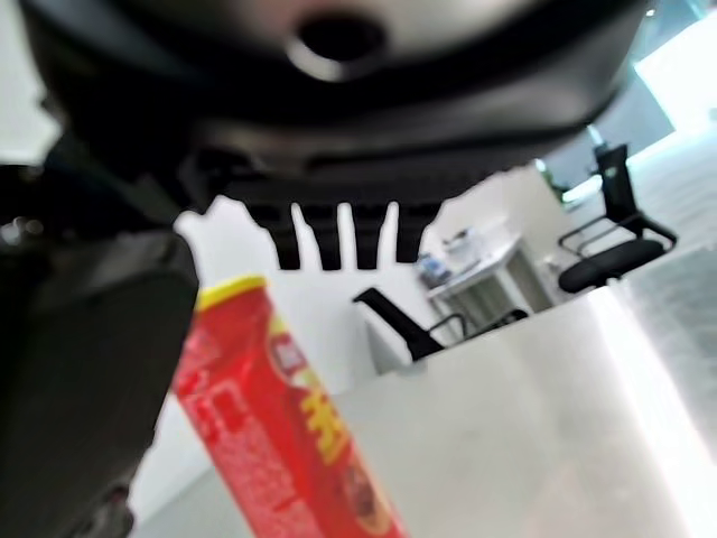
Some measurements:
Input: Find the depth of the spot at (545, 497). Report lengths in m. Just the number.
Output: 0.228
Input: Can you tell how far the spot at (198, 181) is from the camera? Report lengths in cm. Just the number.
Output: 6.6
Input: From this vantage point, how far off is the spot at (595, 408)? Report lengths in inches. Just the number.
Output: 10.9
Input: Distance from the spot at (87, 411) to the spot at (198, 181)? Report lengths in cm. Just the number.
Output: 4.7
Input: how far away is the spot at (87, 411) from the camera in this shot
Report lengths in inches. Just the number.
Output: 2.4
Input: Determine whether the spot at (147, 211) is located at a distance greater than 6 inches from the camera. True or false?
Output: false
